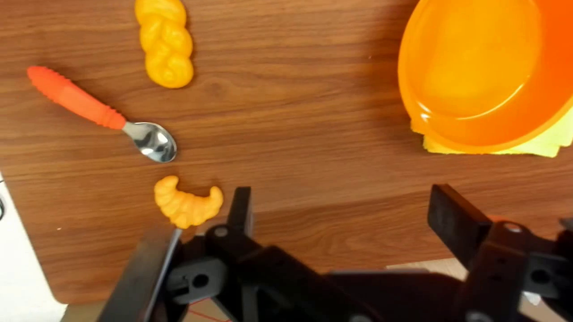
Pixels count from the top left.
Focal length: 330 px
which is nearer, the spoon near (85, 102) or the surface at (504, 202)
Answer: the spoon near (85, 102)
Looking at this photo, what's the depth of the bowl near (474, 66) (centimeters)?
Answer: 30.4 centimeters
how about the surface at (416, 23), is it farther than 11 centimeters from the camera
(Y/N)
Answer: Y
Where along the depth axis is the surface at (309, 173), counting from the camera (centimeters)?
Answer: 33.4 centimeters
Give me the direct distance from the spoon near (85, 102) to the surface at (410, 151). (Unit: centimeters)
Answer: 30.4 centimeters
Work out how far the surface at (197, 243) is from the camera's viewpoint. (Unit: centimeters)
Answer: 11.5 centimeters
